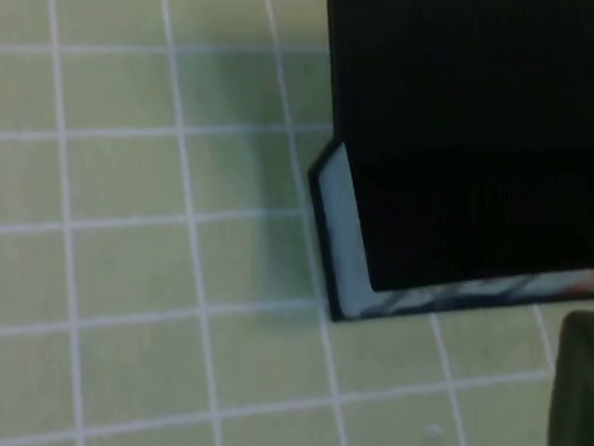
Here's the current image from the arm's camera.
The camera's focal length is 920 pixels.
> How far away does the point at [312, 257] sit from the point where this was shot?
Looks like 37.4 cm.
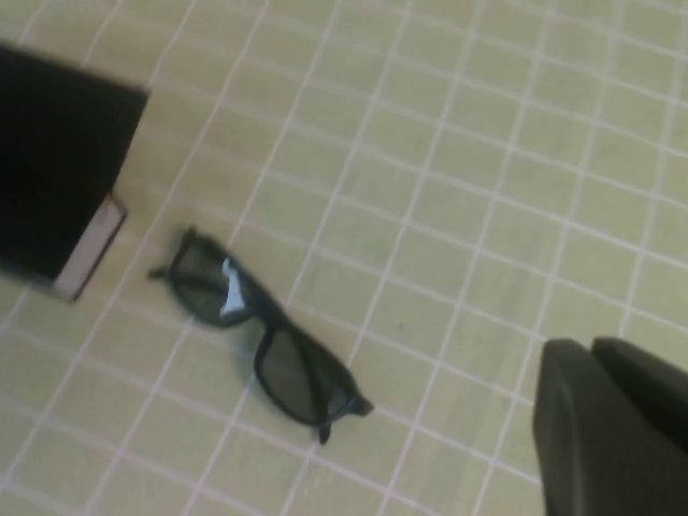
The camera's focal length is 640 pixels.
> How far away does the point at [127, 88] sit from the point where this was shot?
Looks like 37.3 cm.
